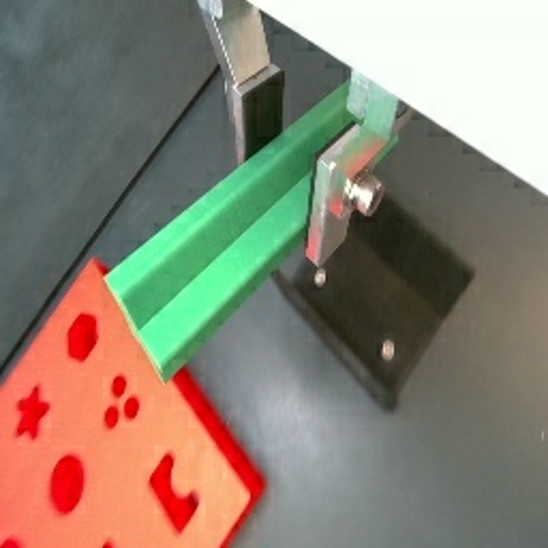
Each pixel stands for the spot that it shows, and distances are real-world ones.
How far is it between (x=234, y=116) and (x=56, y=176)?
312 millimetres

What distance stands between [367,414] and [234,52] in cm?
24.0

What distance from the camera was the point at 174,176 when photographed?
1.279ft

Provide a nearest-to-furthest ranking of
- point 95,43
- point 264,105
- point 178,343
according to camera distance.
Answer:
point 178,343 → point 264,105 → point 95,43

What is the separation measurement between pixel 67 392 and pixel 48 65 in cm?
24.9

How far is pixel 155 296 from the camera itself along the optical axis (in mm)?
114

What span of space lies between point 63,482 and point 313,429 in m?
0.23

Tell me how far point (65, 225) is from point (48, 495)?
21.1 cm

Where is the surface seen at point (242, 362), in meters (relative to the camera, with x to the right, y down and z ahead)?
(-0.024, 0.062, 0.323)

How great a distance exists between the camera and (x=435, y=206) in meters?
0.31

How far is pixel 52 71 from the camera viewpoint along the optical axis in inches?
13.51

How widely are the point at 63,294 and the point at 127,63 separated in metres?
0.21

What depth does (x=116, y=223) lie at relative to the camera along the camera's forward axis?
396mm

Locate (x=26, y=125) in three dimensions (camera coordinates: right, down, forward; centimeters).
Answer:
(-25.1, -11.8, 34.5)

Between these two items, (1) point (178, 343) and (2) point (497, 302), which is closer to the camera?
(1) point (178, 343)

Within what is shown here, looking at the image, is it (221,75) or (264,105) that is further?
(221,75)

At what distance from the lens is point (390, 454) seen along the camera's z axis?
275 mm

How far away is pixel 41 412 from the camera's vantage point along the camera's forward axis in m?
0.32

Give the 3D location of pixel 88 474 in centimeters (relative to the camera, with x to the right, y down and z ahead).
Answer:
(-15.2, 12.7, 28.3)

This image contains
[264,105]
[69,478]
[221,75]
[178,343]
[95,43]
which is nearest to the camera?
[178,343]

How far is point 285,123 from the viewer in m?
0.37

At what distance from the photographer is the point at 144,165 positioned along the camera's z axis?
0.40m

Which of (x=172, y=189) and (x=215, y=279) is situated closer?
(x=215, y=279)
